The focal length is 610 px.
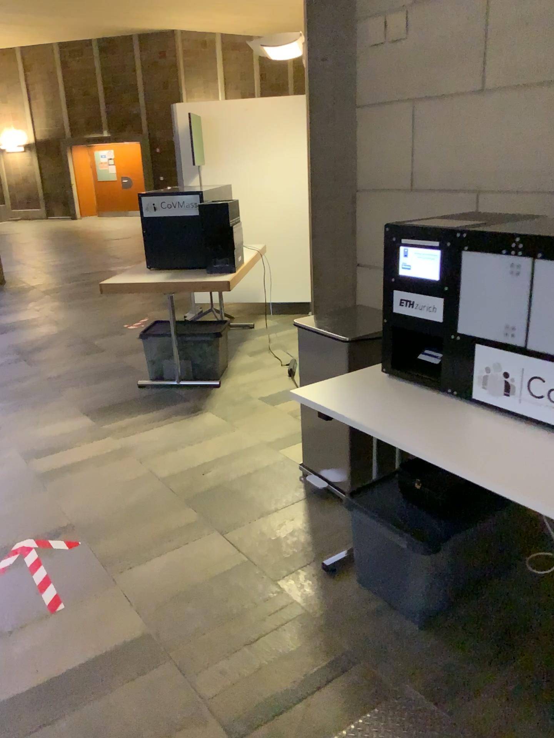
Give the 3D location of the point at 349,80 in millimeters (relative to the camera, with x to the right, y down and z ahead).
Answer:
(366, -1399, 3059)

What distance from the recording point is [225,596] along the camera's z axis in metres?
2.13

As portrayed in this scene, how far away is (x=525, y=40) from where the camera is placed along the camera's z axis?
7.60 ft

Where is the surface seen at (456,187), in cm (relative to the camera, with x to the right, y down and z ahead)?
(79, -77, 270)

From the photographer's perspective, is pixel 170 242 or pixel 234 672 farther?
pixel 170 242

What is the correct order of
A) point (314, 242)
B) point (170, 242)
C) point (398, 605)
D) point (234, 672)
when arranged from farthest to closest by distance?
point (170, 242) → point (314, 242) → point (398, 605) → point (234, 672)

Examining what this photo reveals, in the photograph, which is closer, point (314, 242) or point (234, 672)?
point (234, 672)

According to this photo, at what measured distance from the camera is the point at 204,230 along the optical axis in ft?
13.4

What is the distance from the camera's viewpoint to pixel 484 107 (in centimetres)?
250

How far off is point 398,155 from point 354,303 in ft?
2.72

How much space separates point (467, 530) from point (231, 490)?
1.22 meters

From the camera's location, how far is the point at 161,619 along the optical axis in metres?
2.04

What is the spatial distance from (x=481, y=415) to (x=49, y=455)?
2.32 meters

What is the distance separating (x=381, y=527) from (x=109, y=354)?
3.36 metres

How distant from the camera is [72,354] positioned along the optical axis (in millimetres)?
4855

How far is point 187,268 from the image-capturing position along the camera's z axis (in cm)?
405

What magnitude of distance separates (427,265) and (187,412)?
2.18 meters

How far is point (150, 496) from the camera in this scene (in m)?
2.80

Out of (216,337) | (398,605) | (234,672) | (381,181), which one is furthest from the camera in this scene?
(216,337)

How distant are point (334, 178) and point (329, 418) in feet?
5.56

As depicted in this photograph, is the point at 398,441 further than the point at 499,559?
No

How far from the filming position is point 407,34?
2.75 m

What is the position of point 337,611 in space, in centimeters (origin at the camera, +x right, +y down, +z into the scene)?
(21, 83, 204)
